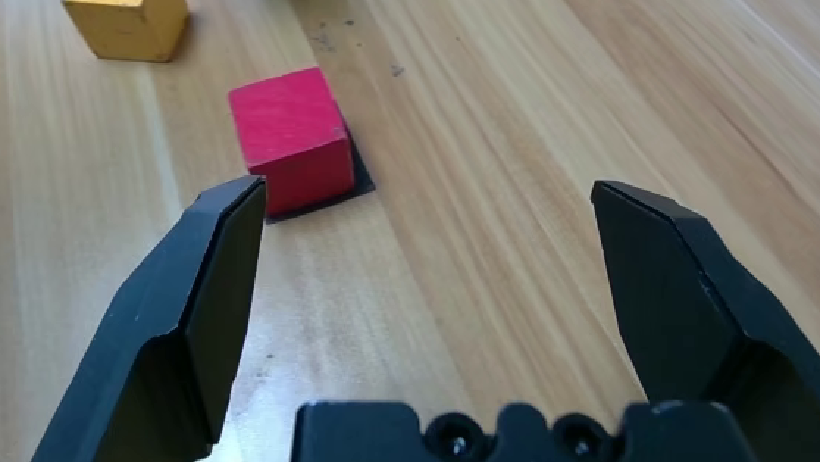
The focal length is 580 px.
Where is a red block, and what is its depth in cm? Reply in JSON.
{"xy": [290, 122], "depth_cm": 22.6}
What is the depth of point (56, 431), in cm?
6.6
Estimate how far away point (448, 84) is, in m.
0.28
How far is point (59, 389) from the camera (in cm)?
20.8
